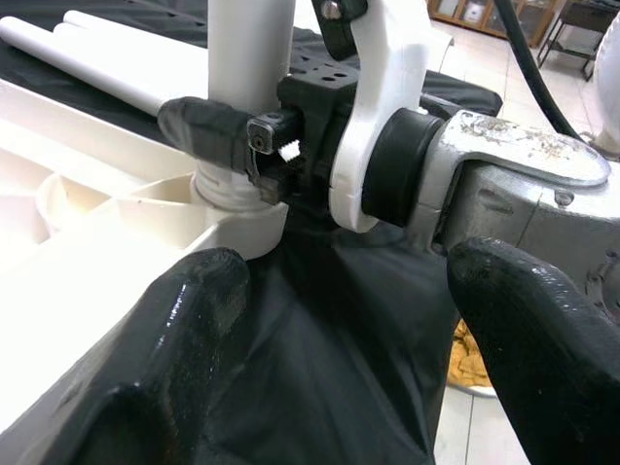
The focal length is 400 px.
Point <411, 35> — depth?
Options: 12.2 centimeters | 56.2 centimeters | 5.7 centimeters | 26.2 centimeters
12.2 centimeters
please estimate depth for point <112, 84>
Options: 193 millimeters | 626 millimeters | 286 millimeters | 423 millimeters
286 millimeters
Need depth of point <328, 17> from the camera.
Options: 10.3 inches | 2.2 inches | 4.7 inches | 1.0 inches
4.7 inches
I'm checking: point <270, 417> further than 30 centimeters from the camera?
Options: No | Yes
No
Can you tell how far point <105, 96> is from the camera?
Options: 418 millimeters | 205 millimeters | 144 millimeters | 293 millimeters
293 millimeters
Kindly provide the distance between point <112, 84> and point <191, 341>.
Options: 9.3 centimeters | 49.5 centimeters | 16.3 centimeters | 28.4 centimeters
28.4 centimeters
